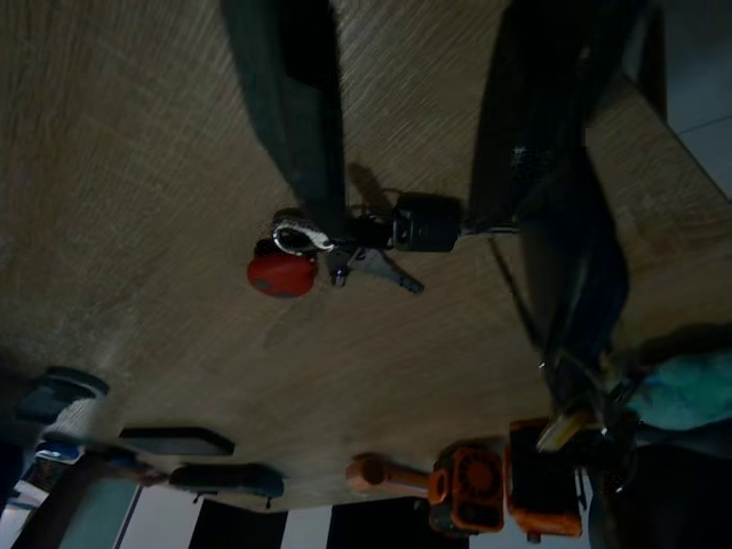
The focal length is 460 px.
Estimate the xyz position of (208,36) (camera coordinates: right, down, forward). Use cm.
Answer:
(-5.8, -9.0, 16.4)

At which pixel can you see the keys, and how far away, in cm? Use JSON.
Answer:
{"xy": [343, 252], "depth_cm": 24.4}

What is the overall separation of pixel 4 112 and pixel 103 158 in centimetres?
4.3

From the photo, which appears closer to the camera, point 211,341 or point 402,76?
point 402,76

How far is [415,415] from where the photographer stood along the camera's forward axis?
44.5 centimetres

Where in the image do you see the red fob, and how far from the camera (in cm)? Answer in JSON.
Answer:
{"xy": [283, 276], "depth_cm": 26.1}

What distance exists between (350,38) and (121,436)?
669mm

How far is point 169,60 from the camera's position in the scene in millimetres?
173

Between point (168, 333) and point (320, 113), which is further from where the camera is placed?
point (168, 333)

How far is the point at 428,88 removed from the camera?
0.172 m

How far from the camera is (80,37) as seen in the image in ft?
0.557

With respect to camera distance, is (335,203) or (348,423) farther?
(348,423)

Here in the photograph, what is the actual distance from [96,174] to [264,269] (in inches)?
3.84

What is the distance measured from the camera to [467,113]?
0.179m

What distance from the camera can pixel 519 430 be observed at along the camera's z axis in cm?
43.3

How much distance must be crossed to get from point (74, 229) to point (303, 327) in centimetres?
15.8

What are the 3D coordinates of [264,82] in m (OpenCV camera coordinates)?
(-0.015, -0.029, 0.064)

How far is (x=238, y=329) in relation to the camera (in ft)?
1.142

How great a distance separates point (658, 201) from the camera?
205mm
